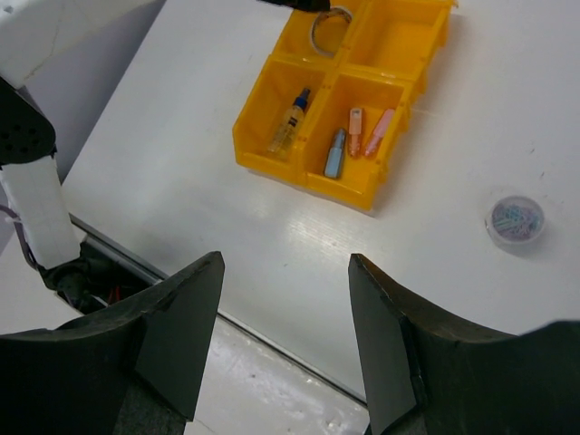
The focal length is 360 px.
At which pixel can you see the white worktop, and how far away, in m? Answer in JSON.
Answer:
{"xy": [181, 135], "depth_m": 0.690}

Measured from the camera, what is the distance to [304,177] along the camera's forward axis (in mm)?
535

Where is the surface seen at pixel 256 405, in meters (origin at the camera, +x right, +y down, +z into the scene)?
(-0.059, 0.276, 0.512)

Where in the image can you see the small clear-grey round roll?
[515, 220]

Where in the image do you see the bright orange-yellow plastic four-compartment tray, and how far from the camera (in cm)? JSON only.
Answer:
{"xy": [290, 171], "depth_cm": 54.4}

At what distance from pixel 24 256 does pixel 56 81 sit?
0.408 meters

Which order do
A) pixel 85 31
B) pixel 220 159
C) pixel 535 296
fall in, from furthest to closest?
pixel 220 159 > pixel 535 296 > pixel 85 31

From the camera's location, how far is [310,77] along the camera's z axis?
1.861 feet

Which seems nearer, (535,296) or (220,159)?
(535,296)

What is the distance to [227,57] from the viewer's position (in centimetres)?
70.4

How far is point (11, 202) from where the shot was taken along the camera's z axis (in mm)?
415

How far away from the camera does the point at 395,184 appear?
0.532 metres

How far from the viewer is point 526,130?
1.611 ft

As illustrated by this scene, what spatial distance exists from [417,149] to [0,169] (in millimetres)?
525

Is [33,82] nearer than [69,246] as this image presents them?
No

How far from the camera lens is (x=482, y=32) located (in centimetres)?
54.9

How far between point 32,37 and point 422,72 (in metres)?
0.449

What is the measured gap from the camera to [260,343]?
1.759 ft

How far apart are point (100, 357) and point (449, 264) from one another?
0.485m

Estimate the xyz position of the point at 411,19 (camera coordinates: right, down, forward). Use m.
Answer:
(0.188, -0.322, 0.581)

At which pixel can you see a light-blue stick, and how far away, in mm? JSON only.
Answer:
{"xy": [335, 154], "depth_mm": 557}
